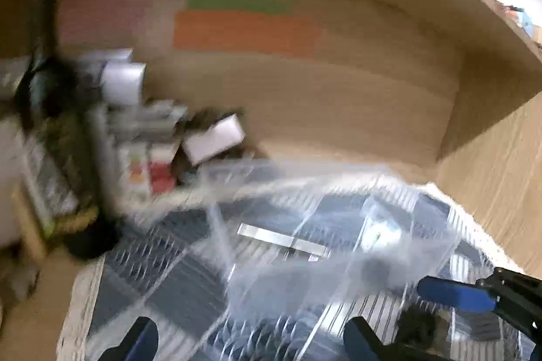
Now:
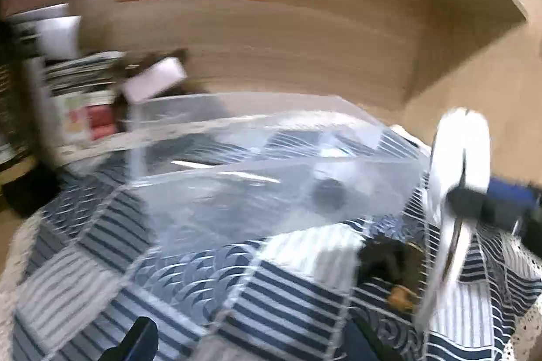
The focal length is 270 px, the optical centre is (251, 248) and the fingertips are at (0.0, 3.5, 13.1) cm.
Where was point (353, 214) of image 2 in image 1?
[394, 283]
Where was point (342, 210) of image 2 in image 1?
[384, 281]
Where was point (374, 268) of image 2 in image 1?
[409, 337]
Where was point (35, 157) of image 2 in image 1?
[97, 207]
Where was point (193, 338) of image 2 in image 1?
out of view
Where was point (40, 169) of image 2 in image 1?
[100, 217]
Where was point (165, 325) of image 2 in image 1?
out of view
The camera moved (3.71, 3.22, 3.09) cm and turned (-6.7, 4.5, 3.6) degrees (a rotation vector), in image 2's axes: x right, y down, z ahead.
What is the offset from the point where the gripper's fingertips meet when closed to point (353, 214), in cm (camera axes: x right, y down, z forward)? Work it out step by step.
Match in image 1: (394, 283)
Lens distortion: too large to triangulate
Depth: about 24.0 cm
Right of the camera: about 9.7 cm
Down from the camera: about -3.3 cm
Offset = (right, down, depth) - fingertips = (9.7, -3.3, 24.0) - (0.0, 3.5, 13.1) = (9.7, -6.8, 10.9) cm
Between the fingers? no
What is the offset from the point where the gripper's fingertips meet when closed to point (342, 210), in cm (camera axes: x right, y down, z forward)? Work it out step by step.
Match in image 1: (384, 281)
Lens distortion: too large to triangulate
Depth: about 22.7 cm
Right of the camera: about 8.1 cm
Down from the camera: about -3.4 cm
Offset = (right, down, depth) - fingertips = (8.1, -3.4, 22.7) - (0.0, 3.5, 13.1) = (8.1, -6.9, 9.6) cm
Between the fingers? no
